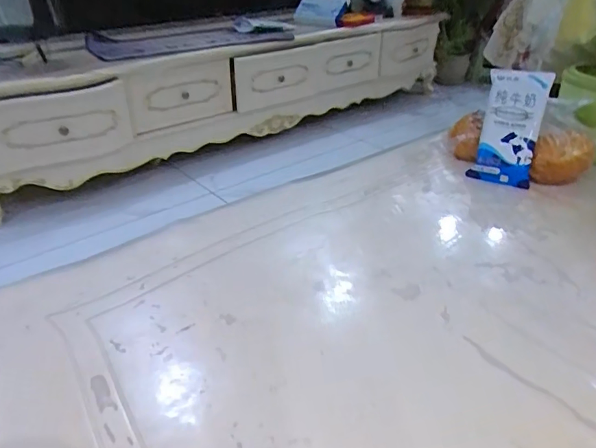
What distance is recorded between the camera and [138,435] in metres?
0.346

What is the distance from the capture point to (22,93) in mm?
1480

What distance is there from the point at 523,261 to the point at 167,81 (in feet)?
4.872

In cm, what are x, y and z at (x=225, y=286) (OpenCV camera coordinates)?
(-7.7, 6.7, 49.8)

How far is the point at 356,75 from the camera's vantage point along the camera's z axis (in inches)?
99.82

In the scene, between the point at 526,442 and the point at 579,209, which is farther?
the point at 579,209

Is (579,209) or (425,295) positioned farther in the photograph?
(579,209)

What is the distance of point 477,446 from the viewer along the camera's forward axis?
338mm

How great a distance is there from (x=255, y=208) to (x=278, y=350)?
0.262m

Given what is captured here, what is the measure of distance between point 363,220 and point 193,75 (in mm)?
1360

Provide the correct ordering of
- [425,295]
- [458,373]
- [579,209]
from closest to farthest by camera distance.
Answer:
[458,373] → [425,295] → [579,209]

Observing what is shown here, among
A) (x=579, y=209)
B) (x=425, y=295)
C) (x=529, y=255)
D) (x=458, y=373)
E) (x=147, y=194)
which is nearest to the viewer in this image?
(x=458, y=373)

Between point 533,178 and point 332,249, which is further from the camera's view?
point 533,178

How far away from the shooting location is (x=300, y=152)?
221.9 cm

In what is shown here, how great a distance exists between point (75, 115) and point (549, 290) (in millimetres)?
1416

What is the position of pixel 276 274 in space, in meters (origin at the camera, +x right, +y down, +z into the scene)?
(-0.023, 0.055, 0.511)

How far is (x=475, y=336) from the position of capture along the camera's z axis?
428 millimetres

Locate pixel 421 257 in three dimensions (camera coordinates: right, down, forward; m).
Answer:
(0.140, 0.038, 0.529)

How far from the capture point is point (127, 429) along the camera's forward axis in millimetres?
349

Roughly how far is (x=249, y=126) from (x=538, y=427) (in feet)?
6.042

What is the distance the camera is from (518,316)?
1.491ft

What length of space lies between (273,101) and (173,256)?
1.613 meters

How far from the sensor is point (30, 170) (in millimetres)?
1490
